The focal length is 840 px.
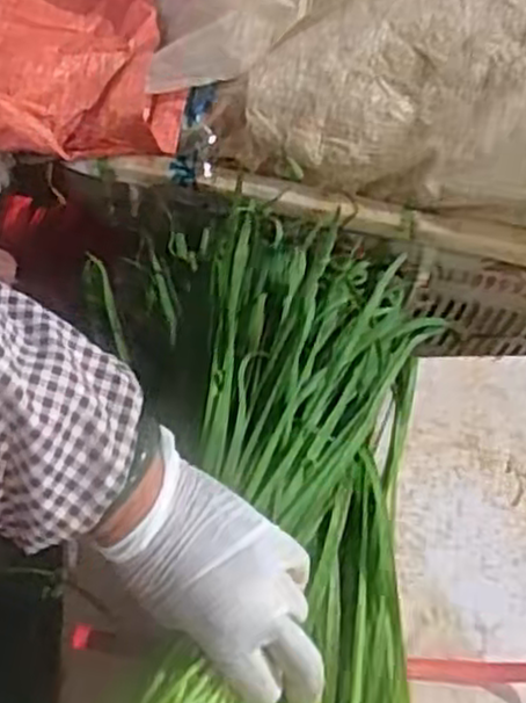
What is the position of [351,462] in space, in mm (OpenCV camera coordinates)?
(55, 69, 577)

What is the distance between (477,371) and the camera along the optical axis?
2.216ft

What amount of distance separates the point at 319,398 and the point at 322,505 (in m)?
0.066

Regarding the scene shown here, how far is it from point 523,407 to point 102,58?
413 millimetres

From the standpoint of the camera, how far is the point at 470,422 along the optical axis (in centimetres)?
65.2

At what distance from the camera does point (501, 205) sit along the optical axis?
66.6 cm

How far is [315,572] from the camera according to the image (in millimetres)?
537

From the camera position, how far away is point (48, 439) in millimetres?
402

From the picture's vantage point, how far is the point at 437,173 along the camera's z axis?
2.164 ft

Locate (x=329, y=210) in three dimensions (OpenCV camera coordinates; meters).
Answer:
(0.052, -0.113, 0.672)

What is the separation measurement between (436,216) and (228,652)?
1.217ft

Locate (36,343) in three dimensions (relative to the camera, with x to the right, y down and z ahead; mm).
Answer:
(-117, -4, 428)

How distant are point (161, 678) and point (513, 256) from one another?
1.364ft

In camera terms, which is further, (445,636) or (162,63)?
(162,63)

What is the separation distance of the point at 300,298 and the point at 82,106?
22.0cm

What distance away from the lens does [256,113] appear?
650 mm

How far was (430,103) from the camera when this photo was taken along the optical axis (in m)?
0.667

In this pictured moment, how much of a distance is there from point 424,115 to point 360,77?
0.191ft

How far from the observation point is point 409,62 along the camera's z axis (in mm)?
672
